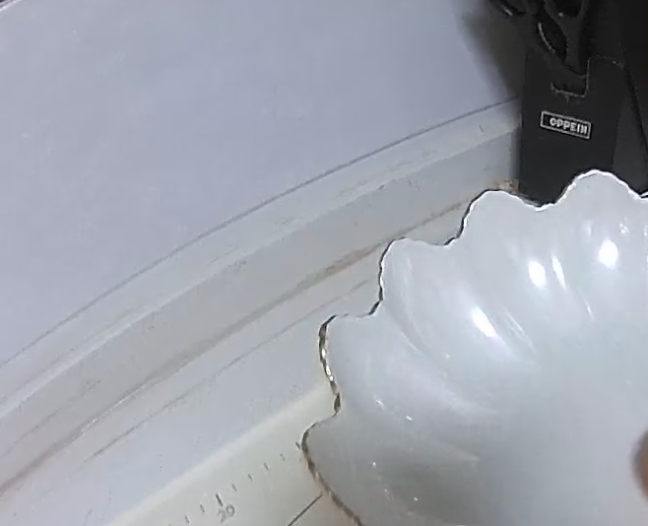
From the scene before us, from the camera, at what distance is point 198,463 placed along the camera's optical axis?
12.11 inches

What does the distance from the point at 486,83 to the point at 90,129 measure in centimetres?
28.4

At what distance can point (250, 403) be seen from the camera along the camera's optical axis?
335 mm

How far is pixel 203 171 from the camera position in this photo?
368mm

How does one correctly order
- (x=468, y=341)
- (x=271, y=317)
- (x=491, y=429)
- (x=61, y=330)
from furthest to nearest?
(x=271, y=317), (x=61, y=330), (x=468, y=341), (x=491, y=429)

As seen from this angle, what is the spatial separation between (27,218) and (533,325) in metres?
0.286

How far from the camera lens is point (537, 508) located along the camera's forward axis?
21.9 cm

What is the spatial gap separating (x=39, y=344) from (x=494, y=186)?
1.135ft

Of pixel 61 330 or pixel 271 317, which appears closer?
pixel 61 330

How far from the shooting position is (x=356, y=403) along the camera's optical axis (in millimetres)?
236

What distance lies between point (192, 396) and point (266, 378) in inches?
1.90

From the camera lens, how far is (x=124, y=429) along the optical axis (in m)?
0.348

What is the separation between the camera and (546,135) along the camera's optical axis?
1.316ft

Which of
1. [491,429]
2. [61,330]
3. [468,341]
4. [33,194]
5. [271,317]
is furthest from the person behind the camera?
[271,317]

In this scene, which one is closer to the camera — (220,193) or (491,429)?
(491,429)

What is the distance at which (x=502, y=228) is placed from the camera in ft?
1.002

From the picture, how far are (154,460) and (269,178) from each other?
185mm

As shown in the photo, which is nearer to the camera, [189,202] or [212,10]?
[212,10]

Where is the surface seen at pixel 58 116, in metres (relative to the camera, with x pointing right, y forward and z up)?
(-0.150, 0.311, 0.087)

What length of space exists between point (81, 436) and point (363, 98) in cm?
28.3

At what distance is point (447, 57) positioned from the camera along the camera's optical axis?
1.371 ft

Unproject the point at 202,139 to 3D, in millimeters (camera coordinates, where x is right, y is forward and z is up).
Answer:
(-75, 360, 76)

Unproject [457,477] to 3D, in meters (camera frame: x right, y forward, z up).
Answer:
(0.055, 0.238, -0.090)
